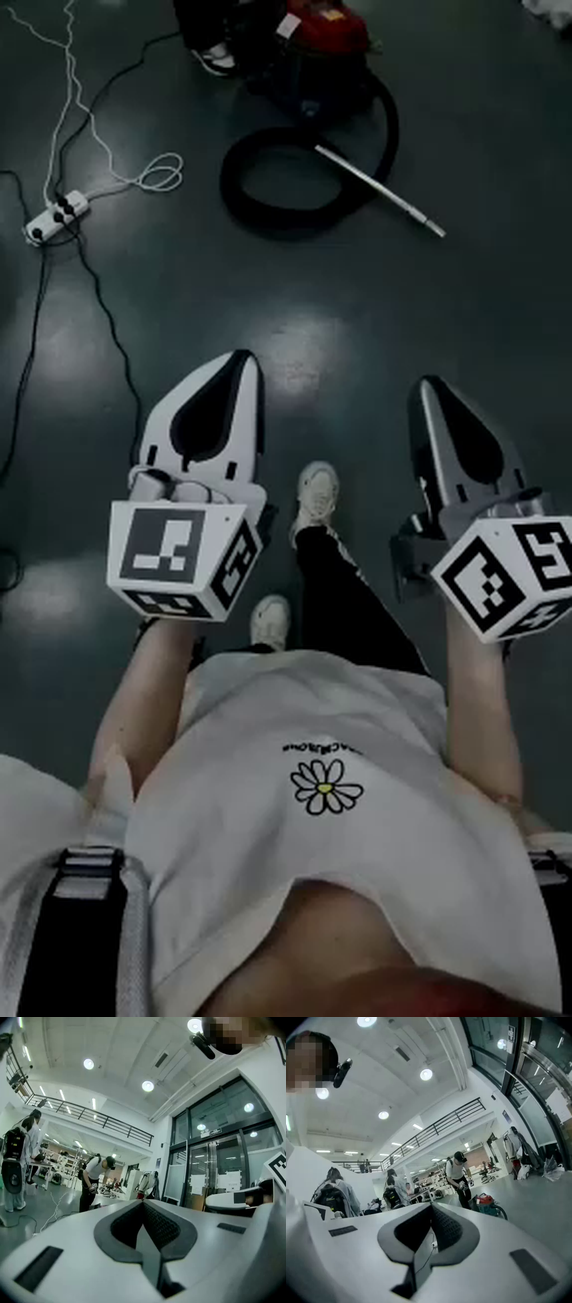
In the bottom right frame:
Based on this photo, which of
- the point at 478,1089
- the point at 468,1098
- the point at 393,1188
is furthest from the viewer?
the point at 468,1098

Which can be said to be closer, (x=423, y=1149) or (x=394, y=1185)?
(x=394, y=1185)

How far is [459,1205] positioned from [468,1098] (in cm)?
486.5

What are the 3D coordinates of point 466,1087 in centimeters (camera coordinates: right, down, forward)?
(200.6, -393.9, 352.3)

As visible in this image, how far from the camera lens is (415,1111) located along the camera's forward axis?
489.8 cm

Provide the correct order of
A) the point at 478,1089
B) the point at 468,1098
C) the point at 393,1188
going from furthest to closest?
the point at 468,1098 → the point at 478,1089 → the point at 393,1188

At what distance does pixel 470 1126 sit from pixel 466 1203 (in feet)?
10.27

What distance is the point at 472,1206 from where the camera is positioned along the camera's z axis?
1.44 m

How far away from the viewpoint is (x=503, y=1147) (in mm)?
3038

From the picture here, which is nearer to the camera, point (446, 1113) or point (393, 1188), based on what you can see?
point (393, 1188)

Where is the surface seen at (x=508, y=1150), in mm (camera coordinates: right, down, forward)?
(2691, -328, 2204)

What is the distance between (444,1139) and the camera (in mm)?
3955

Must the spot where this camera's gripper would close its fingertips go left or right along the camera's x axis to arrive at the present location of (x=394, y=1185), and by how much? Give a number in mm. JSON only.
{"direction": "left", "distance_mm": 668}

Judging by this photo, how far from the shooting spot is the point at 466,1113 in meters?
3.59

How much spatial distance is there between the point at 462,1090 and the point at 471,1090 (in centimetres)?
48.9

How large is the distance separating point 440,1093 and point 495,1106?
119.57 inches

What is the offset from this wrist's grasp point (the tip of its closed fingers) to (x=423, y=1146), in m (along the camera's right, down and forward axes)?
(-0.274, -0.771, 4.272)

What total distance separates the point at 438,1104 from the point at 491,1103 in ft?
9.29

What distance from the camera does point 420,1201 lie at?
3578 millimetres

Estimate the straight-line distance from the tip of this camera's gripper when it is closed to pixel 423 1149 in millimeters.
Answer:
4429

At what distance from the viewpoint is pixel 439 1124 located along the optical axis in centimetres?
424.1

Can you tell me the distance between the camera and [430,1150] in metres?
4.32

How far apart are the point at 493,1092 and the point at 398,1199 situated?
4.18m

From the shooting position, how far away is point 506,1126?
91.94 inches

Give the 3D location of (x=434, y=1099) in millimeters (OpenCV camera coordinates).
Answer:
(285, -3489, 4262)

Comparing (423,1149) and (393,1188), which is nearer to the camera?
(393,1188)

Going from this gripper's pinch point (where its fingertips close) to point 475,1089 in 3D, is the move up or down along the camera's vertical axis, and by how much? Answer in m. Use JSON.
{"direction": "up", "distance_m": 3.399}
